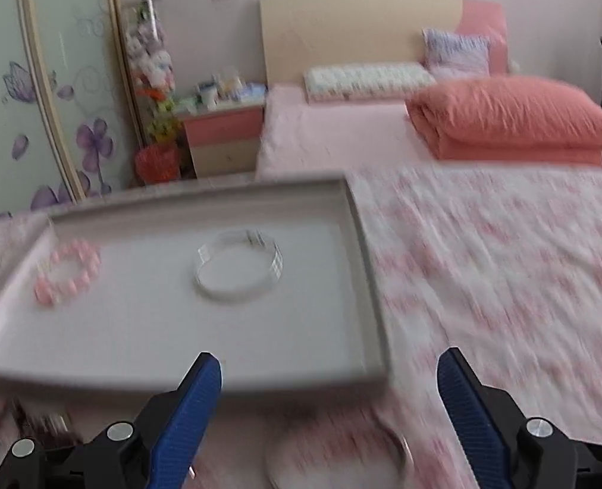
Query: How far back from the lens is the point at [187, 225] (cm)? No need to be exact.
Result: Roughly 34 cm.
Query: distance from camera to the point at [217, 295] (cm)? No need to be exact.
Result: Roughly 26 cm.
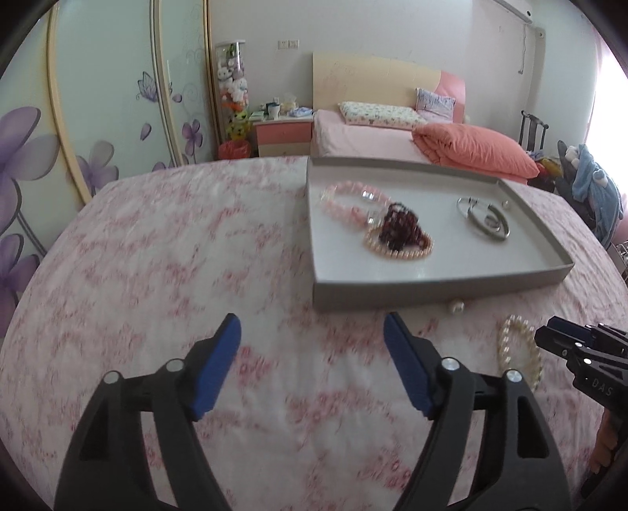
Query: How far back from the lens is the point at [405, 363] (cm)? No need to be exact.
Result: Roughly 8 cm.
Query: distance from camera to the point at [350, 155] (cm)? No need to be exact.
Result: Roughly 114 cm.
